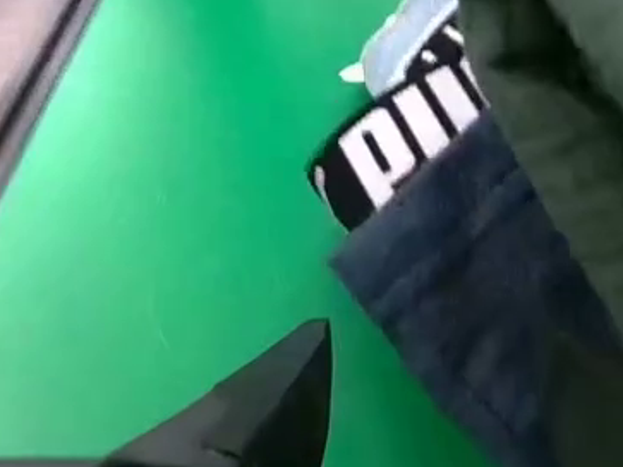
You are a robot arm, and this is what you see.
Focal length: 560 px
Input: How far from the camera would you say point x=568, y=344 is?
Output: 8.2 cm
Input: Hey, which is nearer the camera, point x=337, y=450 or point x=284, y=394?
Output: point x=284, y=394
Input: which one is more distant point x=289, y=388 or point x=247, y=318
Output: point x=247, y=318
Input: What's the z-distance of point x=277, y=320 from the camera?
Output: 17.0 cm
Input: Need depth of point x=550, y=366 from the camera.
Output: 9.0 cm
Input: Please give distance of point x=289, y=388 from point x=337, y=450.
Output: 8.8 cm
